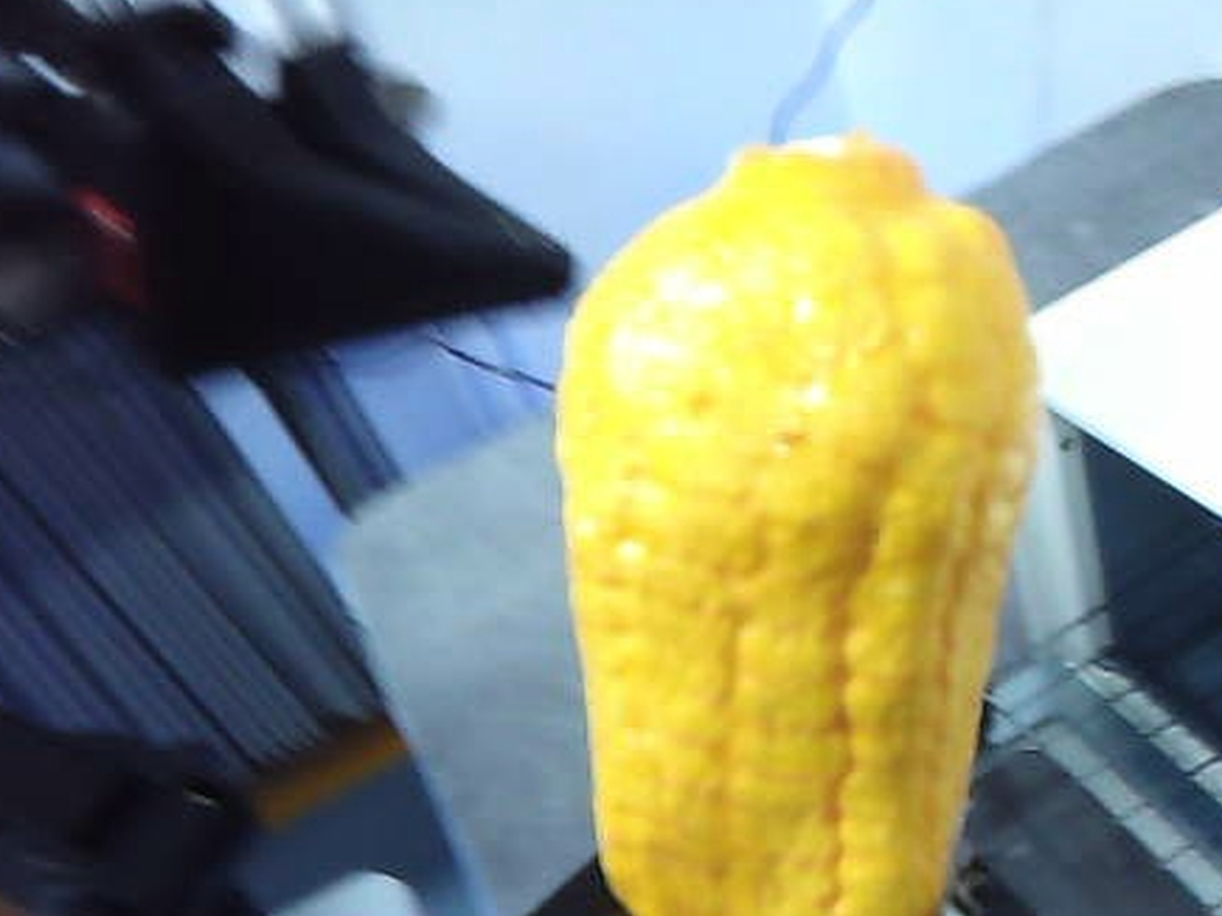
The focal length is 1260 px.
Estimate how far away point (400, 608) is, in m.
0.80
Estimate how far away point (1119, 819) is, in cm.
54.4
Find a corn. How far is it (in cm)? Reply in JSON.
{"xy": [799, 692], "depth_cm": 9.5}
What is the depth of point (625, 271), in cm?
9.3
